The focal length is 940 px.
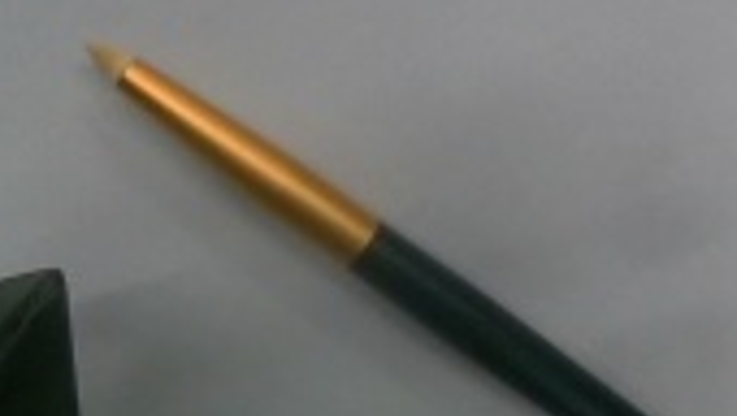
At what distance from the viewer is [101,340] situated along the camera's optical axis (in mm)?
116

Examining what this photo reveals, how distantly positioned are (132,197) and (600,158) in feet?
0.206

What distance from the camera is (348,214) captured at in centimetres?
12.0

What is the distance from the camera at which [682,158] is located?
13.3cm

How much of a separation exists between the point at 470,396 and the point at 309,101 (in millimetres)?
44

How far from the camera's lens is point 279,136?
0.398 ft

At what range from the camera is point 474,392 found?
12.6 centimetres

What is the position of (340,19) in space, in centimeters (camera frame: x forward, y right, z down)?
(12.3, -0.4, -2.4)

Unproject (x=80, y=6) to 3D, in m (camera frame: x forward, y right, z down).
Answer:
(0.117, -0.036, -0.025)

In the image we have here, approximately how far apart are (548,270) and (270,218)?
0.126 ft

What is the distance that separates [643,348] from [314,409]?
4.7 centimetres

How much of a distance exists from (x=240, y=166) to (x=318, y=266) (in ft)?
0.054

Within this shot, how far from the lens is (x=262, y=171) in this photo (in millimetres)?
118

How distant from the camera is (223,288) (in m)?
0.119

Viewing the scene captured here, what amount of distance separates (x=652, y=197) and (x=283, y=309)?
2.10 inches

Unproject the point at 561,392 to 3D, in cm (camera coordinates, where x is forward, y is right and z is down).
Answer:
(12.5, 2.6, 2.5)

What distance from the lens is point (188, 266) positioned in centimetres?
11.8

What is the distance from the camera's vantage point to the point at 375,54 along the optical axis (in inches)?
4.89
